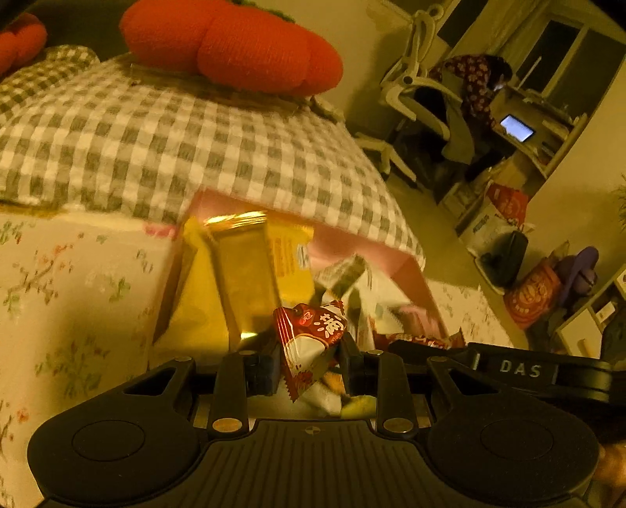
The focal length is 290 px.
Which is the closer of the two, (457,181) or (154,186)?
(154,186)

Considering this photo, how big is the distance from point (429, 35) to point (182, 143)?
1.625 meters

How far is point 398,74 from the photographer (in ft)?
4.428

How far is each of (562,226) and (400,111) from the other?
1.171 m

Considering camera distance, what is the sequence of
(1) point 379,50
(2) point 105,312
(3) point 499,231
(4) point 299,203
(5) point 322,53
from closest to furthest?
(2) point 105,312 → (4) point 299,203 → (5) point 322,53 → (3) point 499,231 → (1) point 379,50

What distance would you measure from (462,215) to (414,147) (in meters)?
0.538

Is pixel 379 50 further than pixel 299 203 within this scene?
Yes

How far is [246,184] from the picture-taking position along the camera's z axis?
0.885 ft

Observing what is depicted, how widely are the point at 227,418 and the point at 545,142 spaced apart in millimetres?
2250

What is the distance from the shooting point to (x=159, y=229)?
0.792 ft

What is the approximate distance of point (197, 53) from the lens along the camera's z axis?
246 mm

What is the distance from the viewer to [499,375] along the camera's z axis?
4.46 inches

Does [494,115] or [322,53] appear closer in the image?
[322,53]

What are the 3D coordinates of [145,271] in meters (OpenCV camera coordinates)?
(-0.136, 0.001, 0.208)

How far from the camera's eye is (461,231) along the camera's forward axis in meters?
1.643

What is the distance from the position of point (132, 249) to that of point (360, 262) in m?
0.200

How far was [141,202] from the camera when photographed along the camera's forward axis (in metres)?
0.233

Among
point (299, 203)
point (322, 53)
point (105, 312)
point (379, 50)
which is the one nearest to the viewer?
point (105, 312)

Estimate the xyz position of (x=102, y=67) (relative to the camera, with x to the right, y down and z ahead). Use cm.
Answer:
(-32.3, -31.0, 27.2)

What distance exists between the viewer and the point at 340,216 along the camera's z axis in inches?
12.64

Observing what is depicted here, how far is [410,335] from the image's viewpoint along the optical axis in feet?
0.767

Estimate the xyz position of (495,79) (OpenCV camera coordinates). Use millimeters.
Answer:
(1193, -1259, 1337)

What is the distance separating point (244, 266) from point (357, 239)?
16.3 cm
